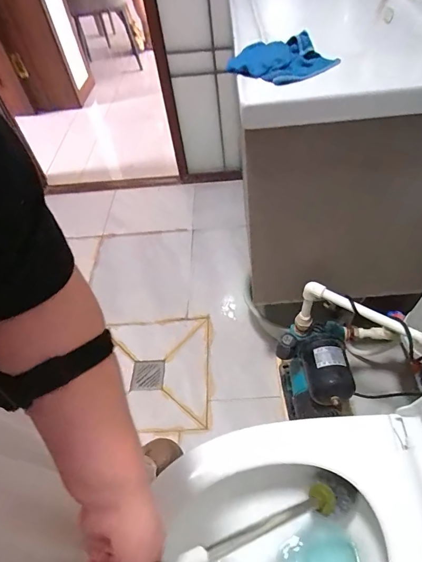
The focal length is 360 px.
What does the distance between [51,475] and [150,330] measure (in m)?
0.783

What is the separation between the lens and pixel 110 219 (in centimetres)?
166.1

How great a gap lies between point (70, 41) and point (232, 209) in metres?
1.614

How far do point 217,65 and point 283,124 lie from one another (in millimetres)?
996

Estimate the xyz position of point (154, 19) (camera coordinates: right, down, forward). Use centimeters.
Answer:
(-18.3, -87.0, 131.5)

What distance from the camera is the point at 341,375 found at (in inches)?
30.08

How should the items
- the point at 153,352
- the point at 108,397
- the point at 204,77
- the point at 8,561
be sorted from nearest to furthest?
the point at 108,397 → the point at 8,561 → the point at 153,352 → the point at 204,77

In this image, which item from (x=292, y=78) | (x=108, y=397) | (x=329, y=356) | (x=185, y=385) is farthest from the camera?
(x=185, y=385)

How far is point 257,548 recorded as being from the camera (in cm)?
61.9

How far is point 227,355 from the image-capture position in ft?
4.252

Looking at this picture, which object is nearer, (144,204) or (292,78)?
(292,78)

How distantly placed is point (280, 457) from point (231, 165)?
56.72 inches

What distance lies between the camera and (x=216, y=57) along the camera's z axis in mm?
1382

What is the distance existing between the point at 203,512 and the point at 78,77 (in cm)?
262.8

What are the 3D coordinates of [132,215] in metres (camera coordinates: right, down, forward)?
(-0.348, -0.283, 1.691)

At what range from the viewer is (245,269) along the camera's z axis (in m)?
1.519

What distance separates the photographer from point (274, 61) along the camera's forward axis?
603mm

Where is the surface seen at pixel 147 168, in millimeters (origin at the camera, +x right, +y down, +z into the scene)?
(-428, -772, 2642)

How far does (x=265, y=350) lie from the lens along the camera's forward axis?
120.8 centimetres

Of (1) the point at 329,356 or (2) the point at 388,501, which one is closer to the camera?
(2) the point at 388,501

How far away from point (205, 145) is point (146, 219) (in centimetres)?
44.6

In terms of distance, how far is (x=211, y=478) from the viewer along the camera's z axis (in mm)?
546
